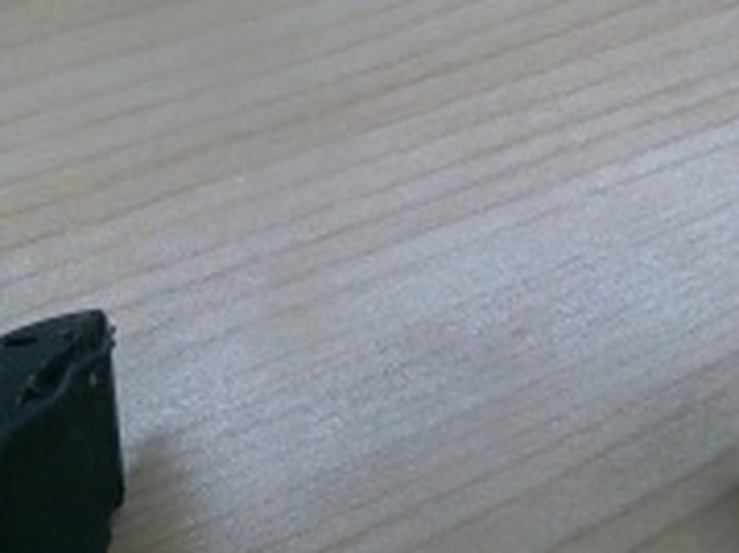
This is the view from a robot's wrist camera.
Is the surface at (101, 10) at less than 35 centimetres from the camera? Yep.
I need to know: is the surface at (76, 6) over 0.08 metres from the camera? Yep.
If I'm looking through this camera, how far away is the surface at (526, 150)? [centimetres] 13 centimetres.
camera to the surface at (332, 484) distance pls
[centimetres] 10 centimetres.
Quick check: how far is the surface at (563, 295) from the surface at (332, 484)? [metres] 0.04 metres.
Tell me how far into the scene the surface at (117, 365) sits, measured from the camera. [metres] 0.11 metres.
